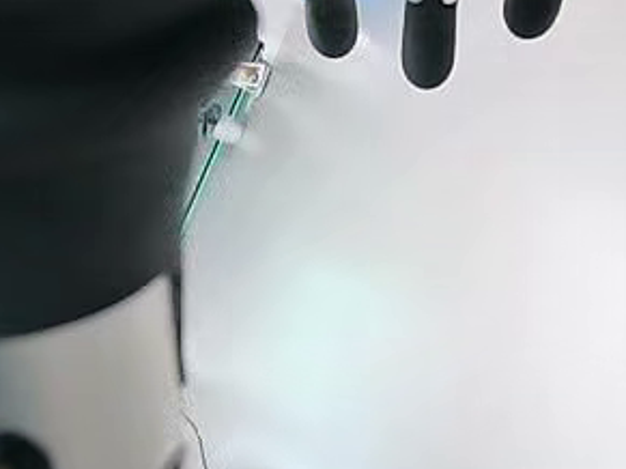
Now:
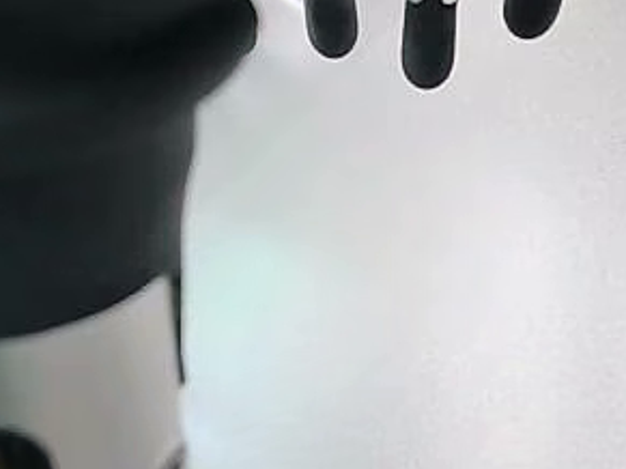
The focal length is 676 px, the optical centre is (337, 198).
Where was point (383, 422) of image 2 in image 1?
[483, 450]
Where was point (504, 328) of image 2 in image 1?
[609, 343]
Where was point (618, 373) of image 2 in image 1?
out of view
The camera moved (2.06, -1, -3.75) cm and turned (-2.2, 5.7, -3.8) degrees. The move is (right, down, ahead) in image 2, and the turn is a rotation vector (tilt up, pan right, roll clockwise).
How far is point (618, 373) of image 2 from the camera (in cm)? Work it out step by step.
In image 1: out of view, so can't triangulate
Estimated depth ≈ 91.4 cm
